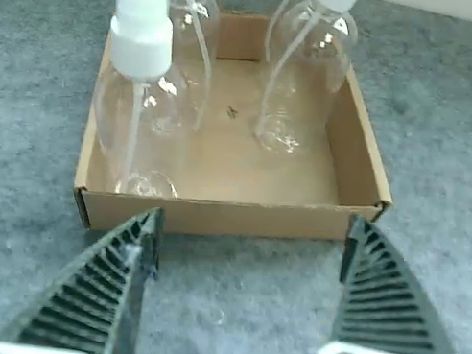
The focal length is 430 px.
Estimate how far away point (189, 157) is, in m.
0.267
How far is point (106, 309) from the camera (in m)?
0.088
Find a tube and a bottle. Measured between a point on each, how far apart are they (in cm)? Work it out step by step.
Tube: at (315, 18), depth ≈ 21.3 cm
Bottle: at (310, 63), depth ≈ 22.5 cm
Offset in the image plane ≈ 2.0 cm
Depth offset = 22.5 - 21.3 = 1.2 cm
Total distance = √(offset in the image plane² + depth offset²) = √(2.0² + 1.2²) = 2.3 cm
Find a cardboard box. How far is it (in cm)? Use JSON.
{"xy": [240, 193], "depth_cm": 25.3}
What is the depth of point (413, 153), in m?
0.285
